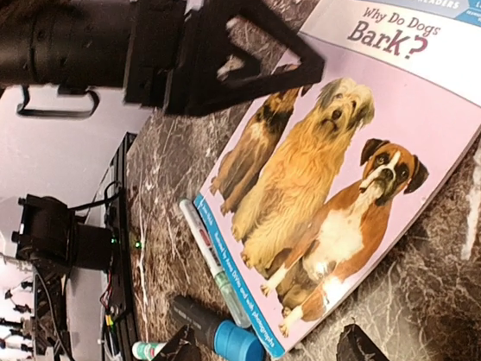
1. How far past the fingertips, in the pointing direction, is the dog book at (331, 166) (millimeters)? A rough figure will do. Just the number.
83
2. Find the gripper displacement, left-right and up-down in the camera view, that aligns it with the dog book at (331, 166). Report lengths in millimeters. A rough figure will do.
33 to the right; 34 up
